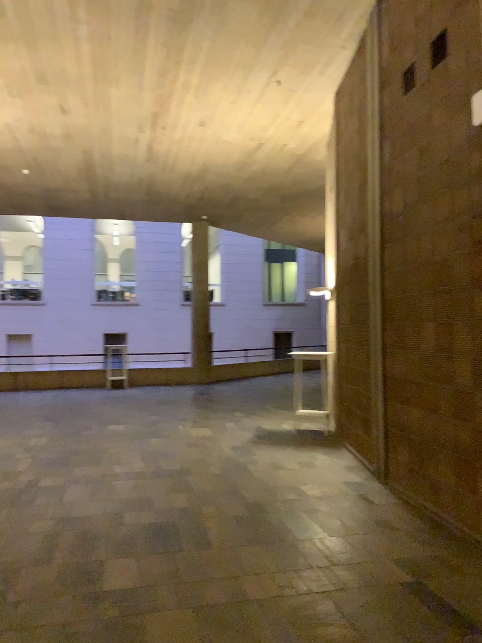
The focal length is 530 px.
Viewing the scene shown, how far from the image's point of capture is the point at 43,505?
449 centimetres

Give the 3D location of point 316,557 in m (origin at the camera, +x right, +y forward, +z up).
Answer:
(0.49, 3.45, -1.57)

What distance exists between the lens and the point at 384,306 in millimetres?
4871

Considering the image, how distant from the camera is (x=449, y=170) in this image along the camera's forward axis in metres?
4.09

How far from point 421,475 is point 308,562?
1.42 metres

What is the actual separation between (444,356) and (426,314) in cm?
39

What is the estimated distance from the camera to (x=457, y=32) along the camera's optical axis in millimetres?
3932

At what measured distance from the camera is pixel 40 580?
3182mm

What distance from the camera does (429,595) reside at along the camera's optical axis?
2.97 metres

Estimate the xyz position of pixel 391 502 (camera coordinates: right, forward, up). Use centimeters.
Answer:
(129, 453, -159)

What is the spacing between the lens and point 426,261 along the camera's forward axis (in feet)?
14.1

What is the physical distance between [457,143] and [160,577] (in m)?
3.65

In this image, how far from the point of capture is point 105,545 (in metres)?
3.66

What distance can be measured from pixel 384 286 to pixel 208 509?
8.12ft

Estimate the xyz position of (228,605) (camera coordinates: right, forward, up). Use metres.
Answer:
(-0.06, 2.87, -1.56)

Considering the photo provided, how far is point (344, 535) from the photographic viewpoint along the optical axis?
3830 millimetres
